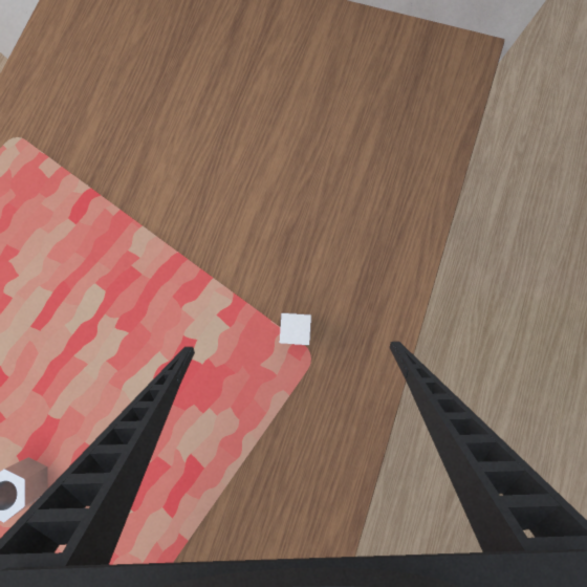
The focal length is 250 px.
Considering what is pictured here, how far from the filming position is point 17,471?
0.227 meters

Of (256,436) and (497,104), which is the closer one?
(256,436)

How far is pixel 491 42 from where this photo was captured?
0.927 feet

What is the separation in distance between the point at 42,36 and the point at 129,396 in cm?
45.3

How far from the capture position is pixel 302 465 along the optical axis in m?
0.236

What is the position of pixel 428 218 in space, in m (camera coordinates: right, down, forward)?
(0.143, -0.079, 0.261)

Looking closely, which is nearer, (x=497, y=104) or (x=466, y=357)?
(x=466, y=357)

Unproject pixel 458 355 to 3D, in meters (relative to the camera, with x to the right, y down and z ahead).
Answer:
(0.673, 0.254, 1.003)

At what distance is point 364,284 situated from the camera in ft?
0.835

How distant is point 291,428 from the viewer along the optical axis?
0.240m

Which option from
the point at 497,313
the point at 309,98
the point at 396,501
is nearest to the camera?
the point at 309,98

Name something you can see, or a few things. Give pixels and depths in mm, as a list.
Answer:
- cube [295,328]: 223 mm
- nut [26,484]: 223 mm

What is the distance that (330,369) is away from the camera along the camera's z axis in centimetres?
24.6

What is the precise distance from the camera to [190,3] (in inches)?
11.97

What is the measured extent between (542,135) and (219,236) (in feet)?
5.236

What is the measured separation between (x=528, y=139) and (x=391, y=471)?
1.544m

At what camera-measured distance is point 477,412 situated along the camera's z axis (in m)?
0.975

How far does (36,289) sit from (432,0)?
538 millimetres
